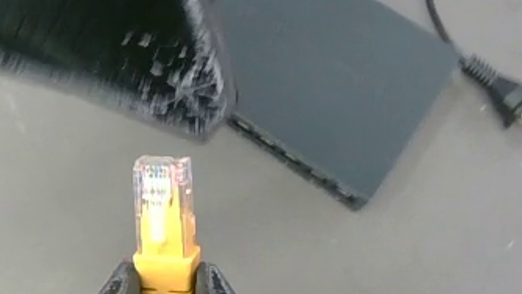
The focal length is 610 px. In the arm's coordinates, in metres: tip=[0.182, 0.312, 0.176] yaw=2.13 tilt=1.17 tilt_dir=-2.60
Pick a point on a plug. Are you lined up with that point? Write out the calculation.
Plug: at (514, 99)
Going straight down, the gripper lands at: (170, 277)
Gap right in the picture ≈ 0.183 m
Gap up in the picture ≈ 0.119 m
Picture right, in the arm's axes = (cos(yaw), sin(yaw)) = (cos(2.13), sin(2.13)) = (-0.531, 0.848)
Picture up, in the arm's axes = (-sin(yaw), cos(yaw)) = (-0.848, -0.531)
Move = gap right · picture right + gap up · picture up = 0.183 · (-0.531, 0.848) + 0.119 · (-0.848, -0.531) = (-0.198, 0.092) m
New position = tip + move = (0.182, 0.312) + (-0.198, 0.092) = (-0.016, 0.404) m
Distance to move = √((-0.198)² + 0.092²) = 0.218 m
Lined up (within 0.02 m)? 0.218 ≥ 0.02, so no
